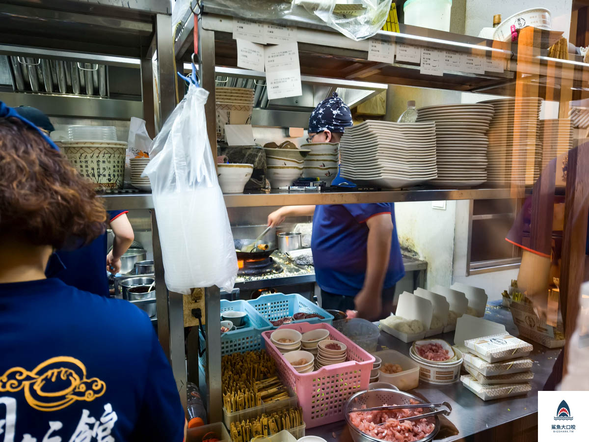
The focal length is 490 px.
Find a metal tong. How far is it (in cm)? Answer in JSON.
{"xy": [410, 406], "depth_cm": 112.5}
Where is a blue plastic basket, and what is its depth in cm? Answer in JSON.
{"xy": [288, 307], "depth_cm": 164.1}
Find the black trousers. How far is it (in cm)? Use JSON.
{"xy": [349, 301], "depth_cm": 202.1}
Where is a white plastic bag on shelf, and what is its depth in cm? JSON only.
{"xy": [191, 202], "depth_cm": 90.0}
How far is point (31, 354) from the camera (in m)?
0.711
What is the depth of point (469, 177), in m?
1.226
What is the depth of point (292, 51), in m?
1.041
